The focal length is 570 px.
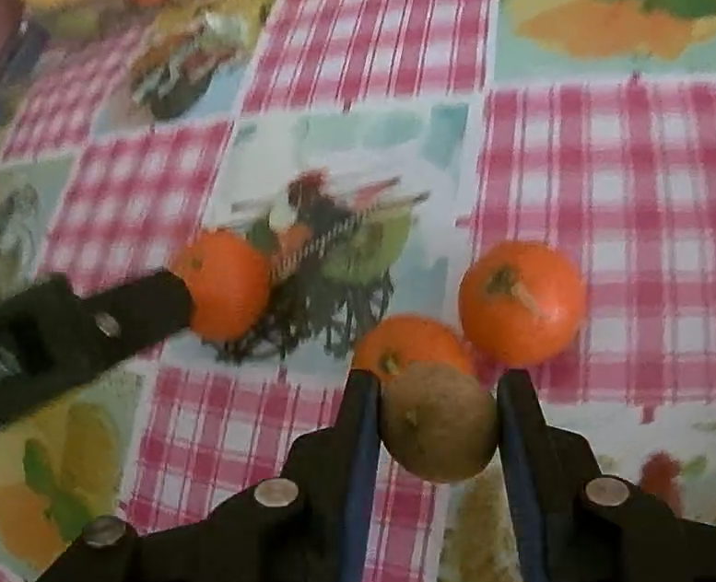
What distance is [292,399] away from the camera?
19.7 centimetres

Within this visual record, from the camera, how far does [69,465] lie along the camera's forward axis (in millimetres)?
227

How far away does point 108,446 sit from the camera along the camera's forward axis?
0.726 ft

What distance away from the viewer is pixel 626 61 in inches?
7.65

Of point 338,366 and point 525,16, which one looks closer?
point 338,366

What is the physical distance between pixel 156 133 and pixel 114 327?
0.20m

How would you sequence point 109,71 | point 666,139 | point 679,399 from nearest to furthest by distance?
point 679,399 → point 666,139 → point 109,71

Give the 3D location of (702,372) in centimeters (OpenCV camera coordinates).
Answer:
(10.1, 2.6, 14.5)

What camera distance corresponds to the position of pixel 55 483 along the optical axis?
22.6 cm

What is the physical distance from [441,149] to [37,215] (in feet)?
0.84

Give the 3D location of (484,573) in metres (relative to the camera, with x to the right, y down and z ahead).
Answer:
(0.034, 0.084, 0.149)

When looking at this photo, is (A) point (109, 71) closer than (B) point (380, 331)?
No

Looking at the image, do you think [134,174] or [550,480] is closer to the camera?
[550,480]

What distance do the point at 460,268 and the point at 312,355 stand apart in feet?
0.20

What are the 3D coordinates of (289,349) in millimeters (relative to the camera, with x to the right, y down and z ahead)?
(-25, 21, 205)

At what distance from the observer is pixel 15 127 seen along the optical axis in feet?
1.26

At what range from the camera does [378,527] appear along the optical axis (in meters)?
0.17

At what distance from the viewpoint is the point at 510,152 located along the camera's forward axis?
0.20m

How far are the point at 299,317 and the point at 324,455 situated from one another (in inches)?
4.66

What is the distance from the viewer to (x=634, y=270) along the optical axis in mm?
165

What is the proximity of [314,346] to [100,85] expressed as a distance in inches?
10.61

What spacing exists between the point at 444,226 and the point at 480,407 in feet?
0.33

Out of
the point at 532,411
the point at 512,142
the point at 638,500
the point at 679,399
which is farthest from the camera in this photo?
the point at 512,142
